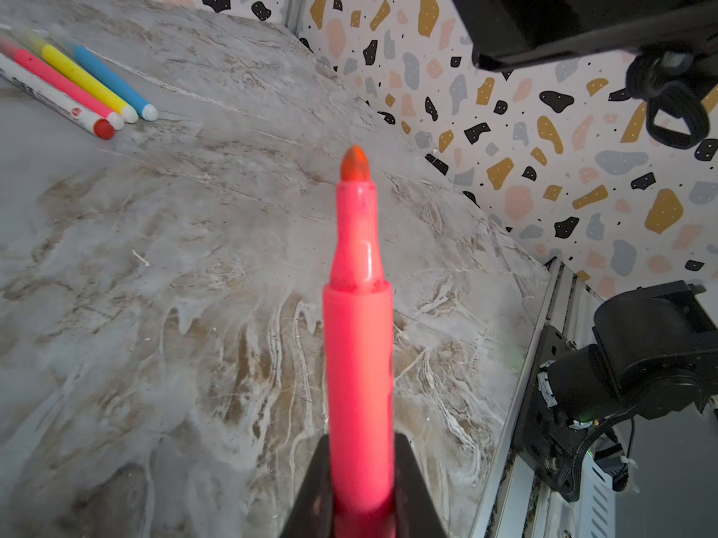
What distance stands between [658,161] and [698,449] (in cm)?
39.1

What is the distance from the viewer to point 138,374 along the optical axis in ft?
0.625

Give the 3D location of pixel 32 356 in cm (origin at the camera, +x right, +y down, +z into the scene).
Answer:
(-18.5, 4.6, 17.6)

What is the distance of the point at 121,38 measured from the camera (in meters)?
0.389

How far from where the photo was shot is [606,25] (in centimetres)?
7.5

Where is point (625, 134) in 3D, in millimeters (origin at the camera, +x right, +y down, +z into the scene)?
(409, -191, 460)

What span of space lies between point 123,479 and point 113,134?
0.273 m

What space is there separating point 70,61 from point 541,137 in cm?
62.9

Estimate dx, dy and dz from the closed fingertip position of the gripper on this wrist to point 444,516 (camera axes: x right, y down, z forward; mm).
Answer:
(62, 116, 122)

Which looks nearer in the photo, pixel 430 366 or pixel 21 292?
pixel 21 292

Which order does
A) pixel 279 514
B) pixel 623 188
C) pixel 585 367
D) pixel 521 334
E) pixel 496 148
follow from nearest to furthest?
pixel 279 514, pixel 585 367, pixel 521 334, pixel 623 188, pixel 496 148

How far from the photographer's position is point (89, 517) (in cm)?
14.7

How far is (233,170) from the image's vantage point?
1.099 ft

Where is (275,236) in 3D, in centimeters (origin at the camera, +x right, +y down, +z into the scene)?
(-8.2, -2.9, 30.4)

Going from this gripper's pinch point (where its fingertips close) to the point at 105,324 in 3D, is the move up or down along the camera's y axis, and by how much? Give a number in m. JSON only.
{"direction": "up", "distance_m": 0.021}

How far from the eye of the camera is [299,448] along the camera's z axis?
20.2 centimetres

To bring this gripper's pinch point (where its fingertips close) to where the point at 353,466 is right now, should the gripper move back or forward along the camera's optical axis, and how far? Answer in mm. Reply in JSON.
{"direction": "back", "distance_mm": 30}

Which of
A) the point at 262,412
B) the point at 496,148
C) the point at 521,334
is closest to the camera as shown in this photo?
the point at 262,412

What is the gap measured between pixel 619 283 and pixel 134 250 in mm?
705

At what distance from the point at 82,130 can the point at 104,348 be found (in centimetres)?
20.6

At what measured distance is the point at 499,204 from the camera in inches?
23.56

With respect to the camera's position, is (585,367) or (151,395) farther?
(585,367)

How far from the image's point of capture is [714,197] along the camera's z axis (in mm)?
427

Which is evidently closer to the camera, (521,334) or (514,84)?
(521,334)

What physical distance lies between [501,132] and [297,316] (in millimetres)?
505

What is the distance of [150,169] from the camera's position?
0.951ft

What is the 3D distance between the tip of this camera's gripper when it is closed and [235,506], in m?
0.131
